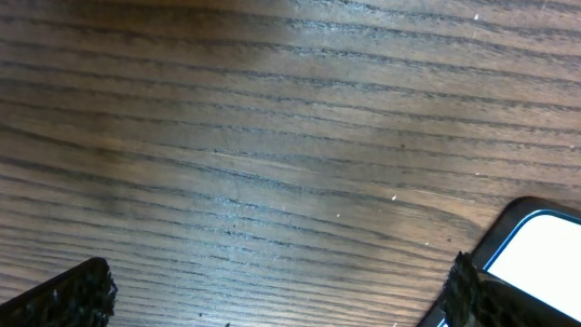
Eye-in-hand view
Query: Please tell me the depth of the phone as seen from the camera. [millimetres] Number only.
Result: 125
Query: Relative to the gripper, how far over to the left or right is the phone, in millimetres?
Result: 96 to the right
